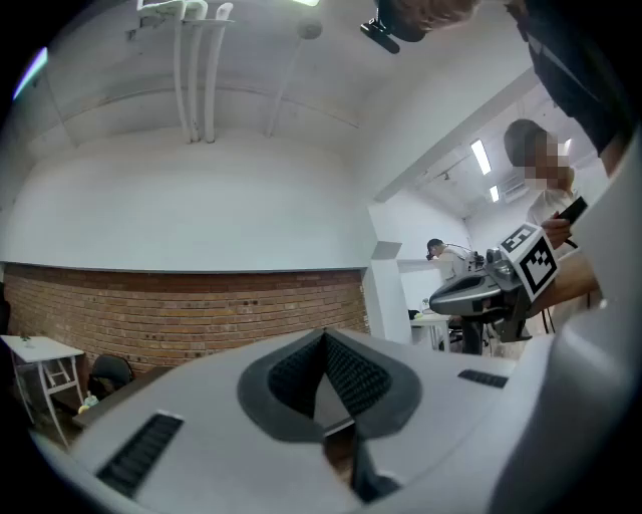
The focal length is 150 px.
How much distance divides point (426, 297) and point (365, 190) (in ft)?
6.582

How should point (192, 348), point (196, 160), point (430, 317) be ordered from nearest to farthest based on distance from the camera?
point (192, 348) < point (196, 160) < point (430, 317)

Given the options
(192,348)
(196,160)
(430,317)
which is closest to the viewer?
(192,348)

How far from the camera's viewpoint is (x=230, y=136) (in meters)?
1.279

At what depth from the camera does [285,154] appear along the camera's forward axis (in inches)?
60.73

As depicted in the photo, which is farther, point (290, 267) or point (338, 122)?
point (338, 122)

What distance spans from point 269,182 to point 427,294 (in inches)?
111.48

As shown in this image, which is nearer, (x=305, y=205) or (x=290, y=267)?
(x=290, y=267)

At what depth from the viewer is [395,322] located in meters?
1.436

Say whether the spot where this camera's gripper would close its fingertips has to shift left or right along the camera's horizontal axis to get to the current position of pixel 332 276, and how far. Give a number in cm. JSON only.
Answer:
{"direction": "right", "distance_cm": 10.5}

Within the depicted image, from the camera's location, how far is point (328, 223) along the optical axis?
1492 millimetres

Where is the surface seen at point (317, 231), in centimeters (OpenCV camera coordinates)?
(-3.5, -24.6, 140.2)

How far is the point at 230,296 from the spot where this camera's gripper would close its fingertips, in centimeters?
117.7

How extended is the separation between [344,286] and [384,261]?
1.793ft

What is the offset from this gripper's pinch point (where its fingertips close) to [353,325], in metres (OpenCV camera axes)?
(0.319, 0.635, 1.324)

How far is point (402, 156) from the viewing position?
1189mm

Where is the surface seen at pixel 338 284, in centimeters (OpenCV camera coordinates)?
(17.4, 27.2, 149.9)

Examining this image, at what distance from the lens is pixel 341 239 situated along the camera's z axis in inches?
59.17

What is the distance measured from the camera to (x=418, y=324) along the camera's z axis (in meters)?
1.474

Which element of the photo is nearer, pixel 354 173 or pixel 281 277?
pixel 281 277

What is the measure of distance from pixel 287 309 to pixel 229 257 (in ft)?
2.009

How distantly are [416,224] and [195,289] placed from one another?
10.485 ft

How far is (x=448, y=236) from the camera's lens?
10.574 feet

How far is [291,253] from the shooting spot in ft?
3.989

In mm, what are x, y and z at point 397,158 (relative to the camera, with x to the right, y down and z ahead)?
(752, -980, 1239)

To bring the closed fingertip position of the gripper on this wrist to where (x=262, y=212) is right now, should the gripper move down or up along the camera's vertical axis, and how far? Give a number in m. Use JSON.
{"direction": "up", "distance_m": 0.436}

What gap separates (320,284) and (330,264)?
0.218 m
